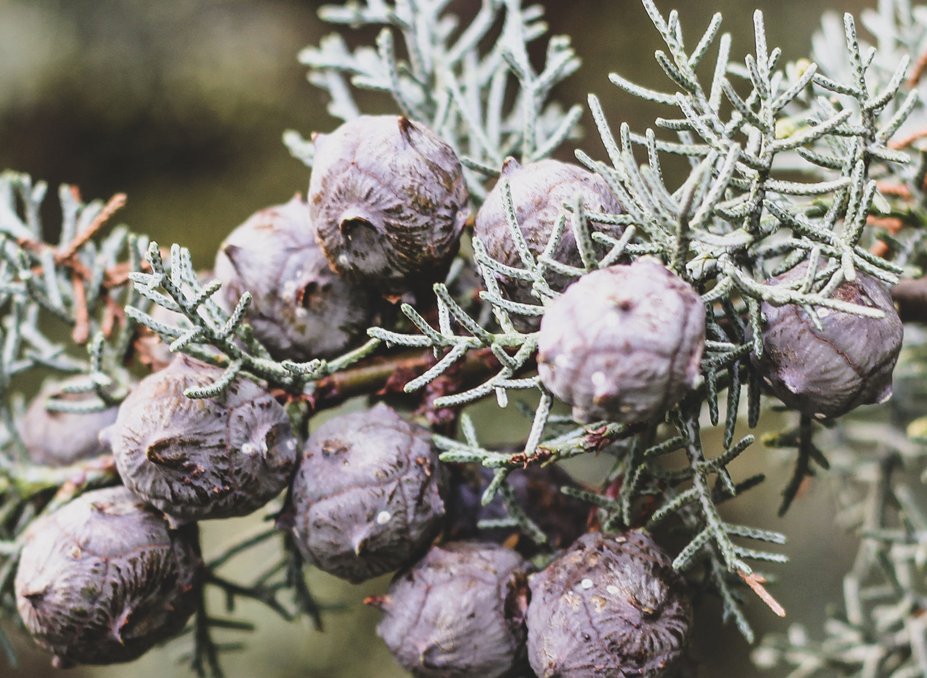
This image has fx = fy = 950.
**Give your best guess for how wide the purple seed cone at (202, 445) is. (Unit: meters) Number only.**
0.023

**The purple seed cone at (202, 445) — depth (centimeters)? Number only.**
11.4

